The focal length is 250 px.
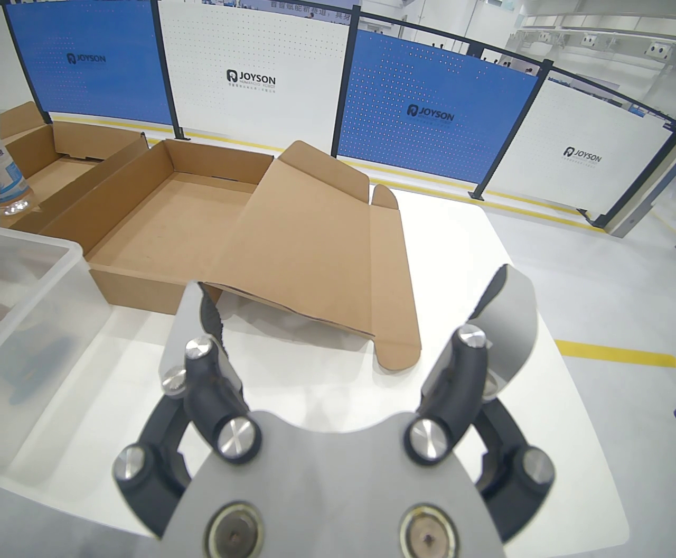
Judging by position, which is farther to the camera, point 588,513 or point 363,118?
point 363,118

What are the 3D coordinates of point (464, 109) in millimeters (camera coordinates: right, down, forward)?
(1035, -1294, 1986)

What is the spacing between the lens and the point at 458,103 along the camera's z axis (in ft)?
6.452

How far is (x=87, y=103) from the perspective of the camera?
2.188m

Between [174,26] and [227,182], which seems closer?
[227,182]

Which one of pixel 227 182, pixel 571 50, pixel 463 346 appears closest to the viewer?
pixel 463 346

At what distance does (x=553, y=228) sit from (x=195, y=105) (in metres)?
3.441

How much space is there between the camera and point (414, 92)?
195.2 centimetres

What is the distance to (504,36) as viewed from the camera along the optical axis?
2048 mm

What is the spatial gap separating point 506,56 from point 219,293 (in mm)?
2592

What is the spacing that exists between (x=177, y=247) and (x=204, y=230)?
50mm

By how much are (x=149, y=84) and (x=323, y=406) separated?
9.826 feet

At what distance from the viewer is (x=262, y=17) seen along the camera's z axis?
1703 millimetres

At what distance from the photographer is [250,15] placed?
1.698 meters

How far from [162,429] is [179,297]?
0.230 m

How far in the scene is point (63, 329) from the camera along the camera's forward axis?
218 millimetres

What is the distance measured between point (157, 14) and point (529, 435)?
2.994 meters

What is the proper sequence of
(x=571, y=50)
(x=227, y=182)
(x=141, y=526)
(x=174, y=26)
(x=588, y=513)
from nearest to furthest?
(x=141, y=526)
(x=588, y=513)
(x=227, y=182)
(x=174, y=26)
(x=571, y=50)

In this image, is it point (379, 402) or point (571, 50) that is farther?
point (571, 50)

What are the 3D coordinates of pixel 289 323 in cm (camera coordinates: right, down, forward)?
(-5.9, 6.7, 31.3)

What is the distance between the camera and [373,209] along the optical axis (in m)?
0.510

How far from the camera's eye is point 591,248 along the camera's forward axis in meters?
2.113

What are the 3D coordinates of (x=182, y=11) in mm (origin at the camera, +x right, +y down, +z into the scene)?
(-1145, -1912, 1689)
